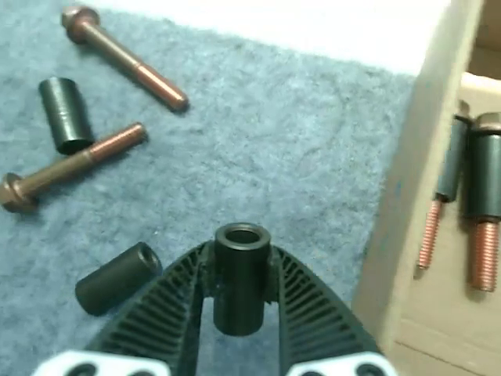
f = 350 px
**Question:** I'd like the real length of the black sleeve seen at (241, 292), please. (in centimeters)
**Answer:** around 4 cm

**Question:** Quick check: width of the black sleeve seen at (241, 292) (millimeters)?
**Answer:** around 18 mm

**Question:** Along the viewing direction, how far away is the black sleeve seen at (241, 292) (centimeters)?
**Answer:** around 12 cm

